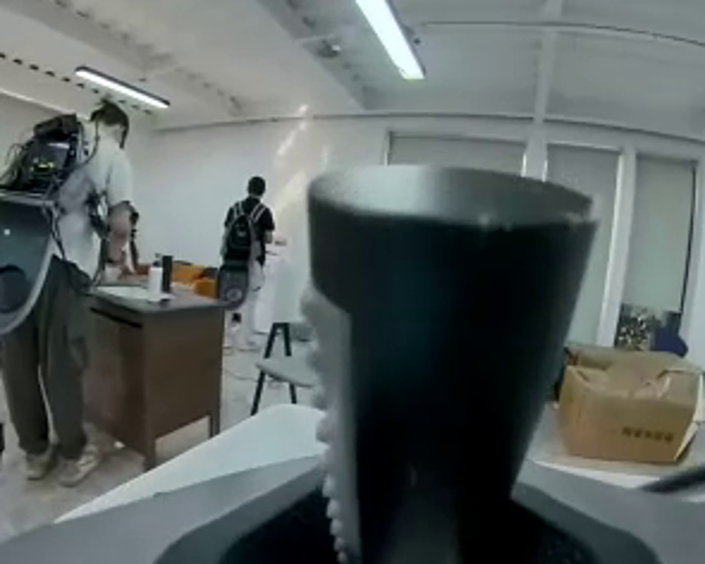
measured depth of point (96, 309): 1.46m
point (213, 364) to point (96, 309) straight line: 0.59m
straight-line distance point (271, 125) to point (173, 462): 4.72m
